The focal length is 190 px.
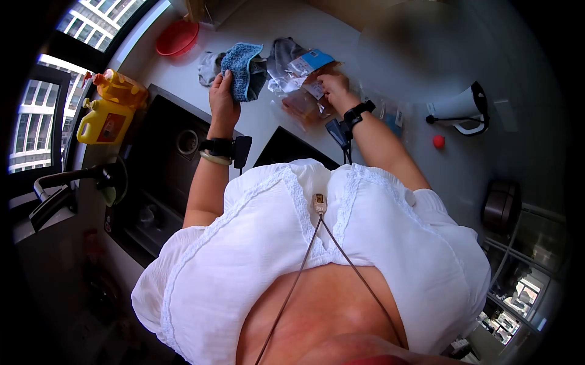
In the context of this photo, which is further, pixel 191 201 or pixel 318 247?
pixel 191 201

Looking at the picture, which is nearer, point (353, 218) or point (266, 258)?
point (266, 258)

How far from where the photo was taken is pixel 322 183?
0.251m

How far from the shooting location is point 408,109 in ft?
1.703

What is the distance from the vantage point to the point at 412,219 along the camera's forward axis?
0.574ft

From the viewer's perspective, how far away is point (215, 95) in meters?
0.319

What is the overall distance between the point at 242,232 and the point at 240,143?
0.245 m

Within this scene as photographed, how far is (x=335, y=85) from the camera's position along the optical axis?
371mm

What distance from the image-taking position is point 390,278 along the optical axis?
0.135m

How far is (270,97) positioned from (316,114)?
0.137 m

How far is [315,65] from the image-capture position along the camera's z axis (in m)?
0.434

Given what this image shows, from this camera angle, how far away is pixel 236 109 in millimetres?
364

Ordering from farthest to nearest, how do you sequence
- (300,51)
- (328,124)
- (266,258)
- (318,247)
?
(300,51), (328,124), (318,247), (266,258)

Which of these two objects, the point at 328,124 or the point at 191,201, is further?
the point at 328,124

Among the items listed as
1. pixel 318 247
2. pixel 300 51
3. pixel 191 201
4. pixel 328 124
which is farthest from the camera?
pixel 300 51

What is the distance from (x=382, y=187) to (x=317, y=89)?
38.6cm

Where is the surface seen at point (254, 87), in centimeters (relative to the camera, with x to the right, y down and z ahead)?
(-8.4, -22.2, 35.9)

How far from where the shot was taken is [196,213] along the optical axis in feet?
1.086

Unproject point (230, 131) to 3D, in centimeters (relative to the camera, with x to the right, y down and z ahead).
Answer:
(-13.2, -12.1, 36.3)

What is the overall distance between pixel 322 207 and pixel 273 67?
0.473m

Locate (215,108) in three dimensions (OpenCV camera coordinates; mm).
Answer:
(-157, -161, 327)

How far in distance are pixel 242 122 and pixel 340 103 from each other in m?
0.281

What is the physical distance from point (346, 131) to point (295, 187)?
236mm
